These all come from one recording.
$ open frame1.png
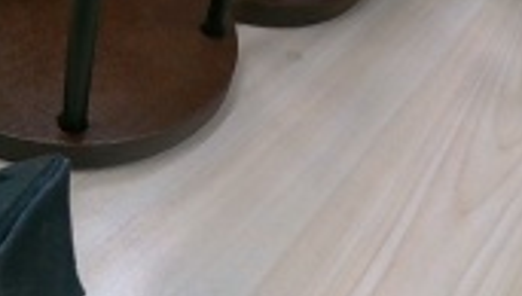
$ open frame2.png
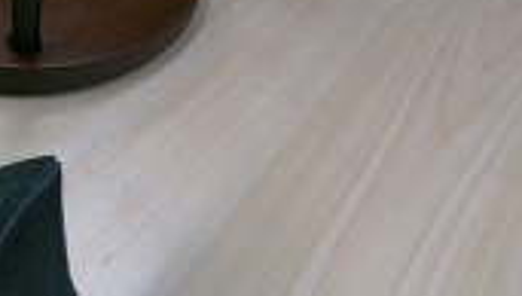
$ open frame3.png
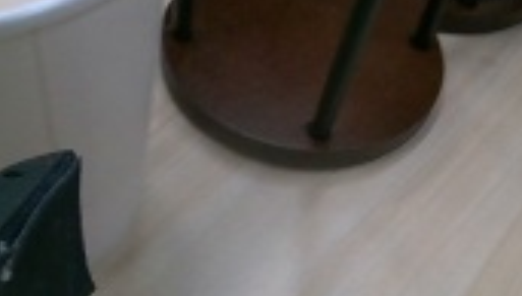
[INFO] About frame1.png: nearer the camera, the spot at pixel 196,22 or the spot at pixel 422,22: spot at pixel 196,22
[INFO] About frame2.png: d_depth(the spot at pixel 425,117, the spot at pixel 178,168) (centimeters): 3.7
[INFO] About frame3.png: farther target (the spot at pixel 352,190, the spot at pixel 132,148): spot at pixel 352,190
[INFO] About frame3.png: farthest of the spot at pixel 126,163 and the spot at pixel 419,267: spot at pixel 419,267
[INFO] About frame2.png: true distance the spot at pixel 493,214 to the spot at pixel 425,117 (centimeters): 3.7
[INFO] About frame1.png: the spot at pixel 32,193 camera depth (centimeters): 8.9
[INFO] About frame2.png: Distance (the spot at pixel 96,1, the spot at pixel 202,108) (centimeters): 4.2
